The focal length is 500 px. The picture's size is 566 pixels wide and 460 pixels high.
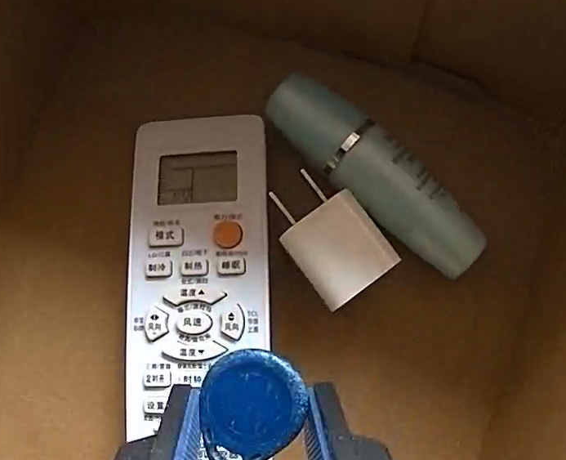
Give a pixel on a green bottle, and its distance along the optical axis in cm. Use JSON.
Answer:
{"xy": [377, 176], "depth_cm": 16.0}

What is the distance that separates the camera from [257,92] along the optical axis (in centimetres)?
18.9

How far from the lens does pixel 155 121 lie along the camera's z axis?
17.8 cm

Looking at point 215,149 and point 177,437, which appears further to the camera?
point 215,149

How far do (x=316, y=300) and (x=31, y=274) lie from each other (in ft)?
0.36

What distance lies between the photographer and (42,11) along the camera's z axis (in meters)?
0.17

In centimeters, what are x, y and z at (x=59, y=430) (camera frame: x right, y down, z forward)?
(-8.7, 7.7, 17.0)

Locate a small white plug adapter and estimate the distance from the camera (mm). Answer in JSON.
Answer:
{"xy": [340, 258], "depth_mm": 154}

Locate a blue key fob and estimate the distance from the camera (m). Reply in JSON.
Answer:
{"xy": [251, 410], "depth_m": 0.115}

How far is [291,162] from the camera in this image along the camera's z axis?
181 millimetres

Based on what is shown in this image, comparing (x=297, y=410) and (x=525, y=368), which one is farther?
(x=525, y=368)

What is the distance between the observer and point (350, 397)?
0.17 m

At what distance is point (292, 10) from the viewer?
175 millimetres

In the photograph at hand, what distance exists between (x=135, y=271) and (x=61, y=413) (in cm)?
6.8

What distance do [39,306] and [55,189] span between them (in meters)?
0.05

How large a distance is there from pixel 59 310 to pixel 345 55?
15.0cm

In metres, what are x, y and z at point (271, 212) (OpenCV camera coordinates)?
(-0.004, -0.006, 0.178)

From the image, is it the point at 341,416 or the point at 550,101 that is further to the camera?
the point at 550,101

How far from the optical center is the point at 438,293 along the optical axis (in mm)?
176

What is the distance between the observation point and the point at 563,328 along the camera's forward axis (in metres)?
0.14

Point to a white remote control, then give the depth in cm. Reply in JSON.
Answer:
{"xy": [199, 274], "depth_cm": 15.9}
